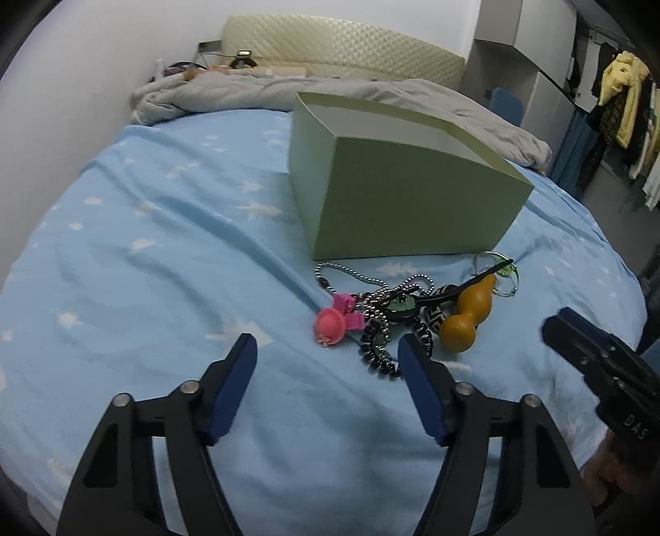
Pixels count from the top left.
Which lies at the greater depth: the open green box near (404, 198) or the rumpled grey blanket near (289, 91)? rumpled grey blanket
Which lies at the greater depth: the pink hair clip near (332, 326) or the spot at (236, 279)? spot at (236, 279)
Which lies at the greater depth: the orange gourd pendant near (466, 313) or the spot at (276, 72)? spot at (276, 72)
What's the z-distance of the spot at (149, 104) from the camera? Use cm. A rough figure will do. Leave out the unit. 43
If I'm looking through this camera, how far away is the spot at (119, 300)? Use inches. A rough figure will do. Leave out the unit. 6
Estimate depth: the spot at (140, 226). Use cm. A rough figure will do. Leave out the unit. 21
